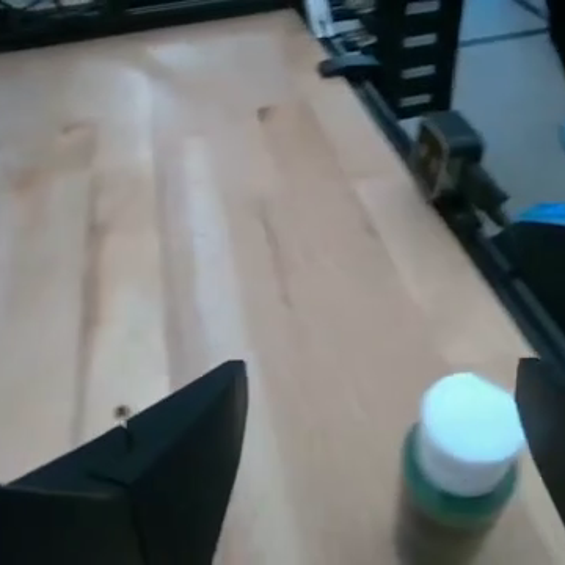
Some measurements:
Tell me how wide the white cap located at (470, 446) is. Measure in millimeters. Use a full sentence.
From the image, the width of the white cap located at (470, 446) is estimated at 25 mm.
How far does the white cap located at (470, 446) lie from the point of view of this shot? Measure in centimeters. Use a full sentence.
From where the picture was taken, the white cap located at (470, 446) is about 12.4 cm away.
